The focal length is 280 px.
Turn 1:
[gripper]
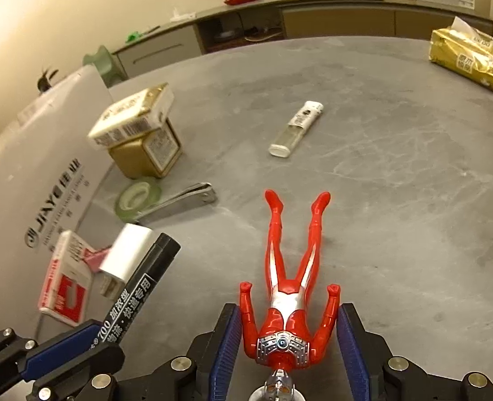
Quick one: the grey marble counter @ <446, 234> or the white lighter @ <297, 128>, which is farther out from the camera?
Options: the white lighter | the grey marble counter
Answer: the white lighter
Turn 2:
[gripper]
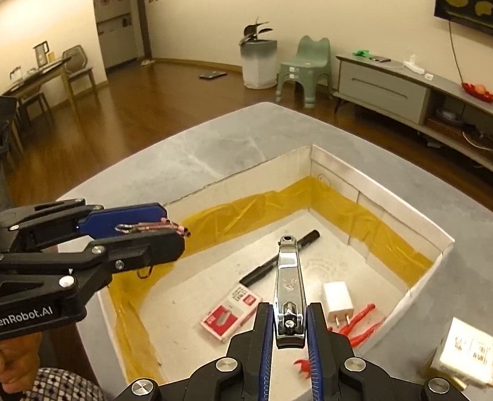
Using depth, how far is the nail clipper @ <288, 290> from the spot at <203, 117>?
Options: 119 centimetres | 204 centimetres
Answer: 204 centimetres
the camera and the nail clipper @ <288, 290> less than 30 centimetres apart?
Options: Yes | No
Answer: Yes
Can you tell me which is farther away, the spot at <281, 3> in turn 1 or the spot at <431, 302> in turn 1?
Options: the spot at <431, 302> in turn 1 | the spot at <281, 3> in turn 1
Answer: the spot at <281, 3> in turn 1
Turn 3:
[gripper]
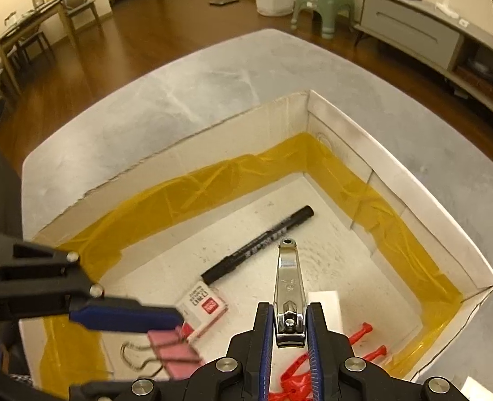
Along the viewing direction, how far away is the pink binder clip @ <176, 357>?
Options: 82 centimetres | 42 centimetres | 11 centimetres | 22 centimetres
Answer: 11 centimetres
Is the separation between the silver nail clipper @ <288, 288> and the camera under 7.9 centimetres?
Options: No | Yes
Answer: No
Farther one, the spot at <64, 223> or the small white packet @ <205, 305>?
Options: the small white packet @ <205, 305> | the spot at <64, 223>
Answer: the small white packet @ <205, 305>
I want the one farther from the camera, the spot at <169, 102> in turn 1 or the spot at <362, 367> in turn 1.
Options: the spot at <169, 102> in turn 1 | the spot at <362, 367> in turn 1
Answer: the spot at <169, 102> in turn 1
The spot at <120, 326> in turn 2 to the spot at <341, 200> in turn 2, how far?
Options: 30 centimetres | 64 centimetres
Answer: 30 centimetres
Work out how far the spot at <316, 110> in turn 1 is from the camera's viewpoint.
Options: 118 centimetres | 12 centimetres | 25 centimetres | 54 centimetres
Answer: 25 centimetres
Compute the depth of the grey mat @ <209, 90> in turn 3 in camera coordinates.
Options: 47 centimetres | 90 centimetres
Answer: 47 centimetres
